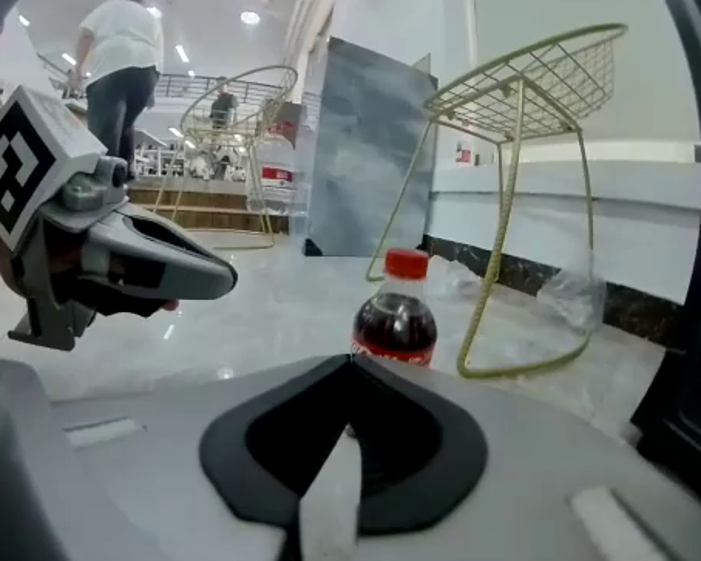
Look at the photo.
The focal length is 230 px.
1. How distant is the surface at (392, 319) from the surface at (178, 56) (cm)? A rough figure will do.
702 centimetres
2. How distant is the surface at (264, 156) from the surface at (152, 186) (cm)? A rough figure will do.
86 centimetres
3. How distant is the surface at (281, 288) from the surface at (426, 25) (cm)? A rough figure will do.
145 centimetres
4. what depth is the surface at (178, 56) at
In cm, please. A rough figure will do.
305 centimetres
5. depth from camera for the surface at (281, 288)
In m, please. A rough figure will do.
0.51 metres
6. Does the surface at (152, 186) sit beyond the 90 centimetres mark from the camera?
Yes
